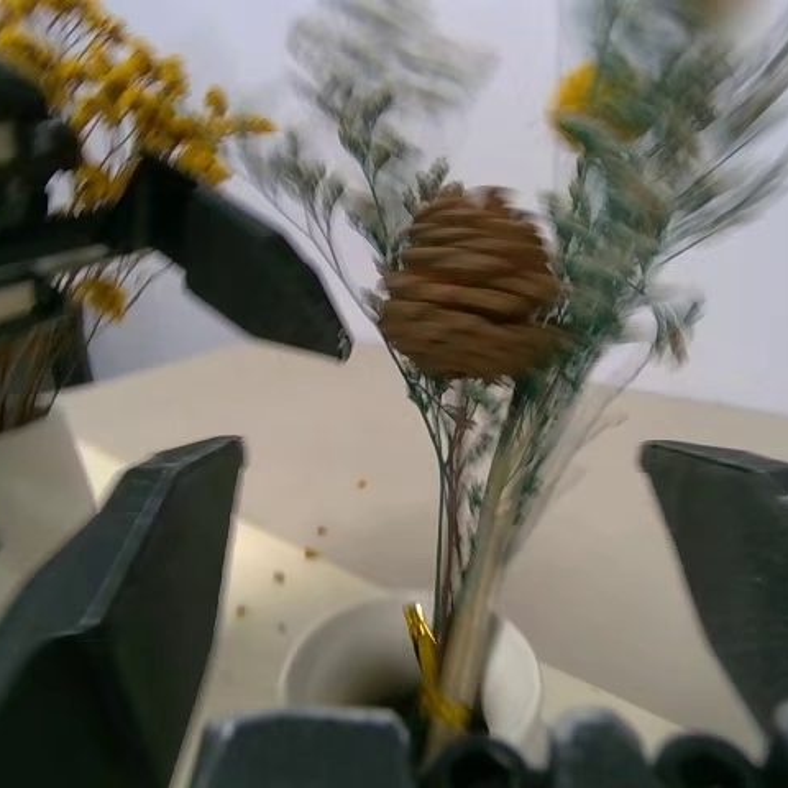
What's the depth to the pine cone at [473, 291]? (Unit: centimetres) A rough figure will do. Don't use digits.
eleven centimetres
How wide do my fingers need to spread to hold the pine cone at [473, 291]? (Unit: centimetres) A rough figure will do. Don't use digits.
three centimetres
